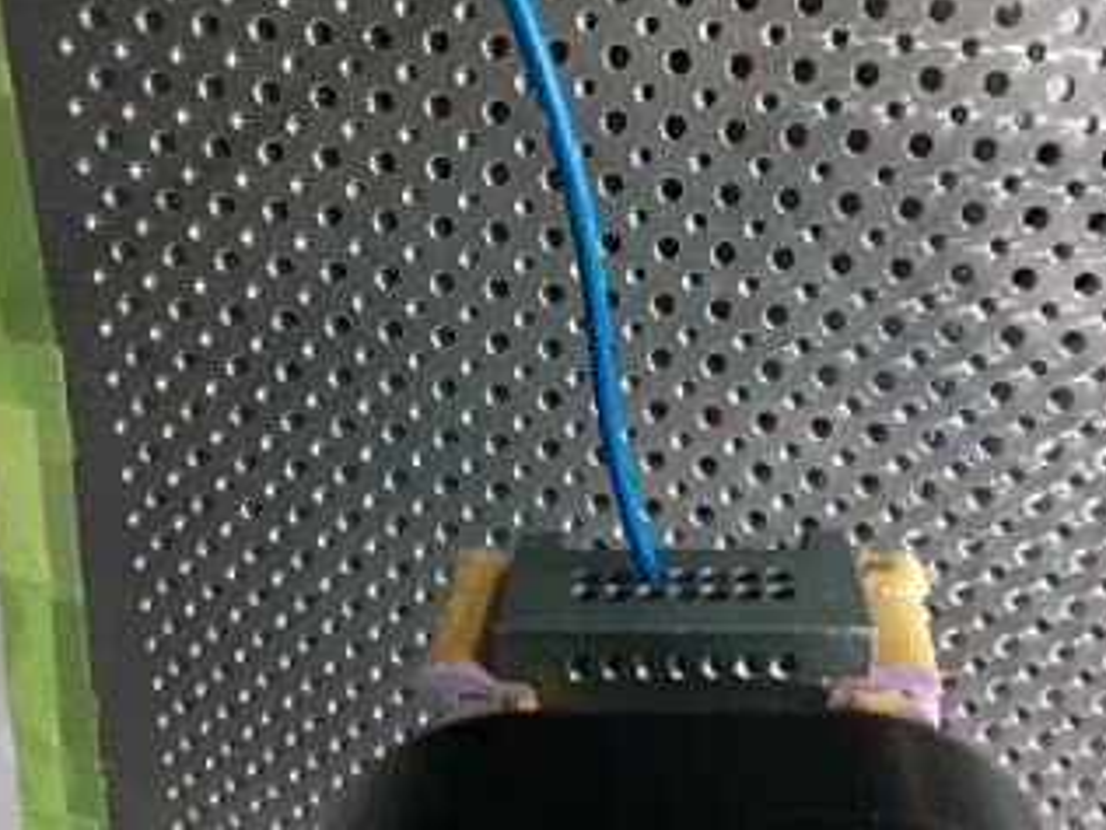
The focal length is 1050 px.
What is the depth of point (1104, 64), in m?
0.33
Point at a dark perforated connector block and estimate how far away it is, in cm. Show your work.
Location: (747, 628)
Edge pixels: (494, 623), (869, 618)
Apparent span = √((869 − 494)² + (623 − 618)²) = 375 px
Actual span ≈ 4.1 cm
Distance from the camera = focal length × actual span / apparent span = 1050 × 4.1 / 375 = 11.5 cm
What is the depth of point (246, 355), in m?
0.40
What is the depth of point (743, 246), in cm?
35.9
